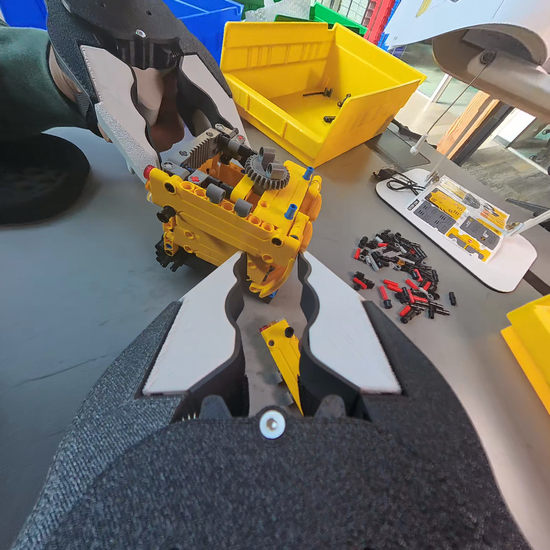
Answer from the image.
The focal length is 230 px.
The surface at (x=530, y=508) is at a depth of 166 mm.
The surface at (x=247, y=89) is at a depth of 336 mm.
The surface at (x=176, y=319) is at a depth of 84 mm.
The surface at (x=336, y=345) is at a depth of 75 mm.
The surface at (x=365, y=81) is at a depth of 465 mm.
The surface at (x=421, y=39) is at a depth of 230 mm.
